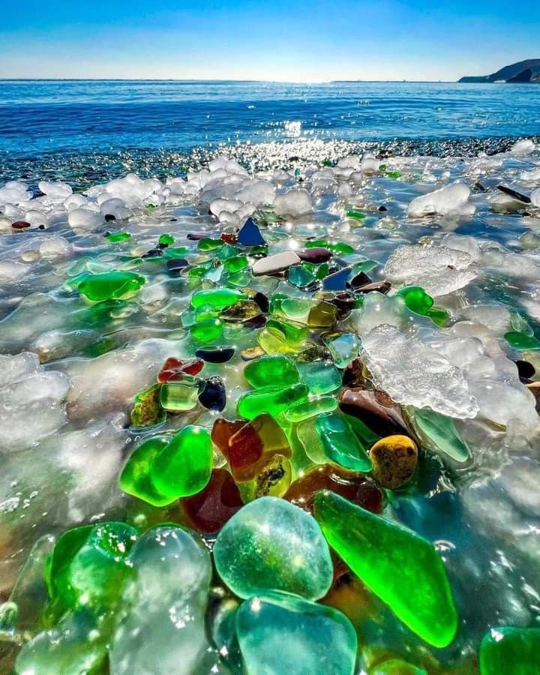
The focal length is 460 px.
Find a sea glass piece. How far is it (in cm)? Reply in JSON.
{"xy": [391, 565], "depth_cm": 11.9}
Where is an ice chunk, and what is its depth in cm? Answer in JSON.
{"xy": [416, 374], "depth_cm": 18.1}
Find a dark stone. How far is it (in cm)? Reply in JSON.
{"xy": [373, 411], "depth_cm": 16.7}
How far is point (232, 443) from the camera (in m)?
0.151
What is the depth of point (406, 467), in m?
0.151
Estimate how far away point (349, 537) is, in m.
0.125
